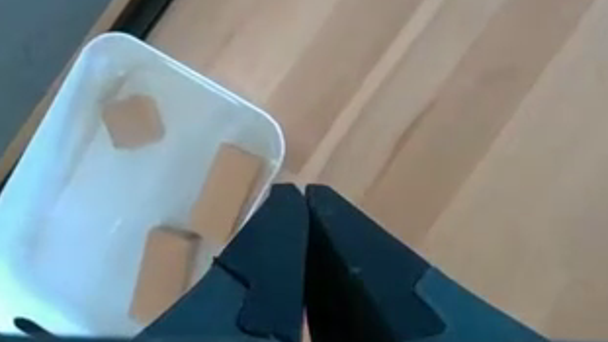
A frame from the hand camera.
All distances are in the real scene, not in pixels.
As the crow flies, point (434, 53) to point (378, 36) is 4 cm.
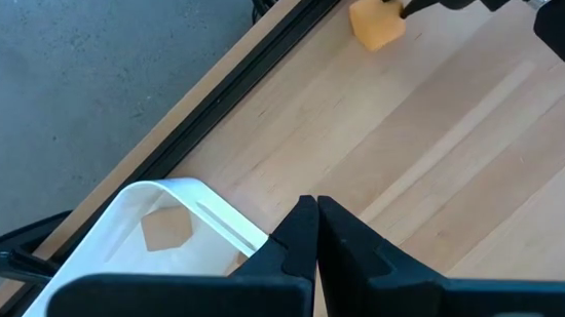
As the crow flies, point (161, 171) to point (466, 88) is 28 cm.
